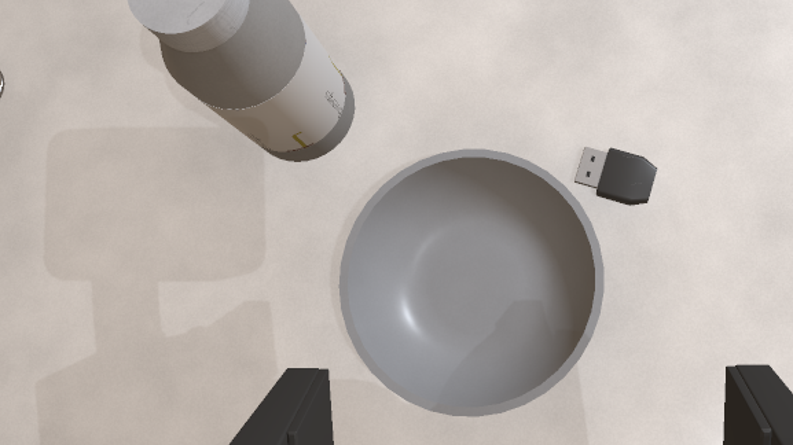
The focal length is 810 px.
Q: How far vertically does the plug sit from the gripper's forward line, in the gripper's own frame? Reply in plain English.
A: Just 0.4 inches up.
Q: How do I reposition the tool tip sideways and up or down so it's aimed at the bottle? Reply in plain English.
A: Roughly 3.3 inches to the left and 2.4 inches up.
Q: The plug: still ahead of the fingertips after they advance 3 inches in the direction they face?
A: Yep
Q: How far off is the bowl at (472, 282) from the hand's fingertips? Reply in plain English.
A: My estimate: 5.9 inches.
Q: Side offset from my fingertips to the plug? Reply in plain English.
A: Close to 1.4 inches to the right.
Q: The gripper tips — how far from pixel (569, 328)? Reply in plain English.
A: That's about 5.2 inches.
